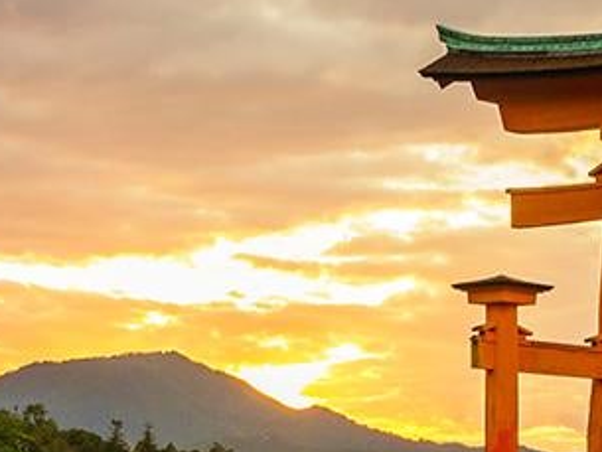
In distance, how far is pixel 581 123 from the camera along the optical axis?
138 feet

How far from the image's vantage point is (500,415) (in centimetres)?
3853

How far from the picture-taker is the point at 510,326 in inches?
1519

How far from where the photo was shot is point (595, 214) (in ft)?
136

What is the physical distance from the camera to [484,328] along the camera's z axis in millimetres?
38559

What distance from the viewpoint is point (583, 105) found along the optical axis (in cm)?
4187

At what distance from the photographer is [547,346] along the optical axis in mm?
39198
